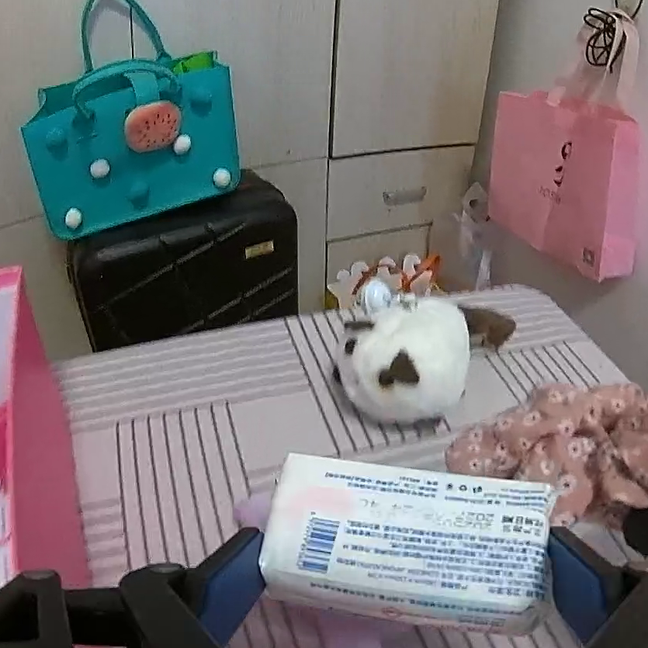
- Measure the width of the white tissue pack at 362,538 from the image. (Unit: millimeters)
- 41 mm
- What's the physical length of the white tissue pack at 362,538 (millimeters)?
- 74 mm
- Compare the depth of the pink paper bag at 565,160 and the white tissue pack at 362,538. Which is farther?
- the pink paper bag
